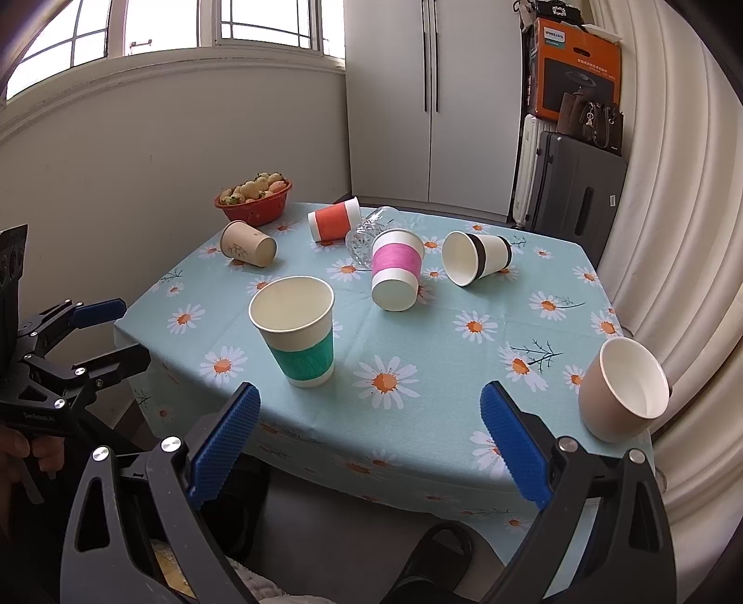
(1) If objects are stored in an array ordered by image column, with index 0 at the left, which gets the last index: the pink-banded cup @ (395, 269) or the tan printed cup @ (247, 243)?
1) the tan printed cup
2) the pink-banded cup
Solution: 2
(2) With a depth crop keeping only points closer than some threshold, which of the teal-banded cup @ (297, 331) or the tan printed cup @ (247, 243) could be kept while the other is removed?
1) the tan printed cup
2) the teal-banded cup
Solution: 2
(3) When passing the brown-banded cup @ (476, 257) over to the teal-banded cup @ (297, 331), does the object travel leftward in the photo?
1) yes
2) no
Solution: 1
(4) Rotate the picture 270 degrees clockwise. Does the teal-banded cup @ (297, 331) end up above or below the brown-banded cup @ (476, 257)?
1) above
2) below
Solution: 2
(5) Hooking the tan printed cup @ (247, 243) and towing it rightward across the picture would take it which way, away from the centre or toward the centre?
1) away from the centre
2) toward the centre
Solution: 2
